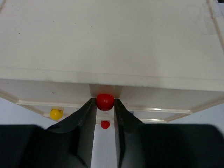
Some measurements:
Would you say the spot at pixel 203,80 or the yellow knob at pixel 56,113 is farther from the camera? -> The yellow knob at pixel 56,113
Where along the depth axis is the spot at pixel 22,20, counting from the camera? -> Approximately 12.0 cm
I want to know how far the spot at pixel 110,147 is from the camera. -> Approximately 30.0 cm
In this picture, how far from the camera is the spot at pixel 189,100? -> Approximately 13.4 cm
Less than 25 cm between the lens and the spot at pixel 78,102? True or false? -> True
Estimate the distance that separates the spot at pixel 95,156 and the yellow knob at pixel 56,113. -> Approximately 15.4 cm
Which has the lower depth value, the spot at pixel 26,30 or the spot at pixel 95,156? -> The spot at pixel 26,30
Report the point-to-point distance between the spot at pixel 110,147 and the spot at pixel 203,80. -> Approximately 25.1 cm
